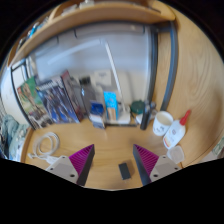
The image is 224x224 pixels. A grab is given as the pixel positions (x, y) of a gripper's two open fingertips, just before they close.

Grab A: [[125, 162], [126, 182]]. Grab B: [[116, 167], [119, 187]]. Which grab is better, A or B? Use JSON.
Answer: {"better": "A", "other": "slips"}

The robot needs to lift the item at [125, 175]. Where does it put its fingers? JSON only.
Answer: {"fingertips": [[117, 174], [130, 170]]}

